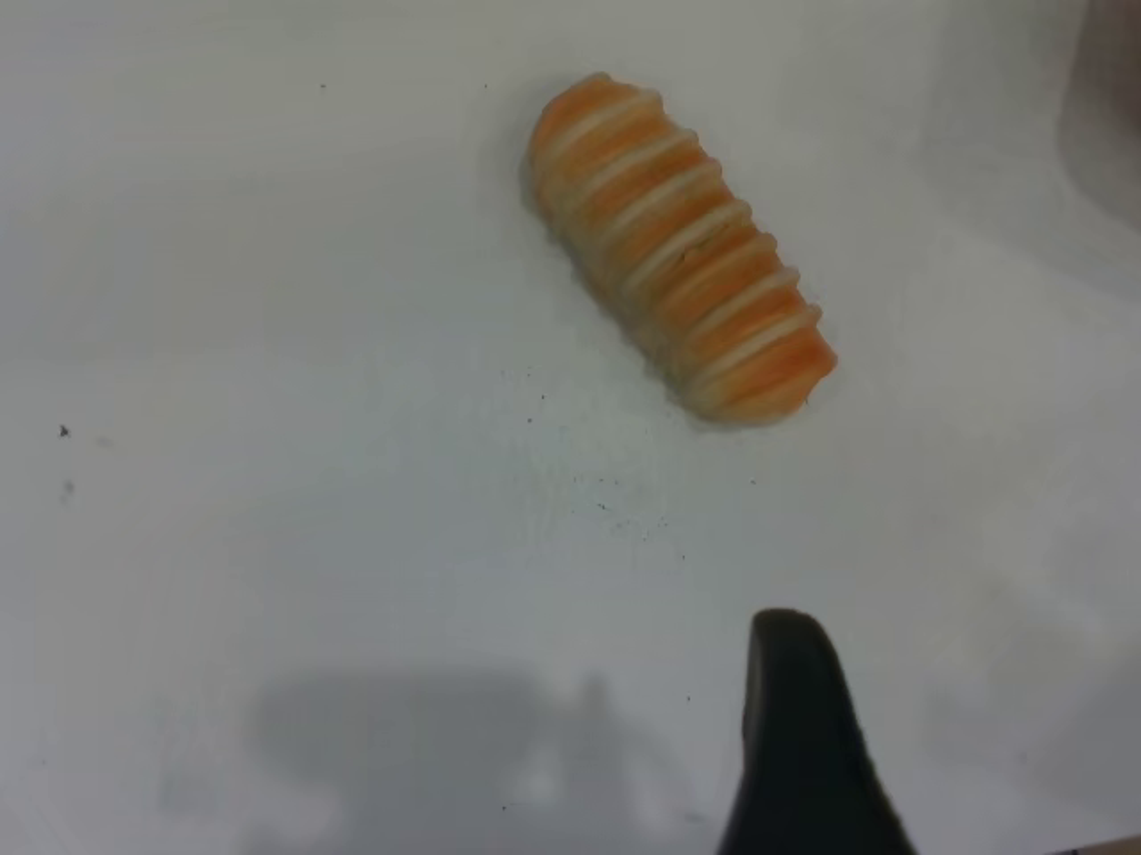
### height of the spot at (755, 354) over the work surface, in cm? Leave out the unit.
4.1

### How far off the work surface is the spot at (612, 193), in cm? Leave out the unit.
3.7

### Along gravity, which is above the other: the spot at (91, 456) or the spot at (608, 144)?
spot at (608, 144)

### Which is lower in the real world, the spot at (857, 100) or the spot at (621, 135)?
spot at (857, 100)

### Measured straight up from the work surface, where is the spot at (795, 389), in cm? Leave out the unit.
3.5

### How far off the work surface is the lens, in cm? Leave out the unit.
39.7

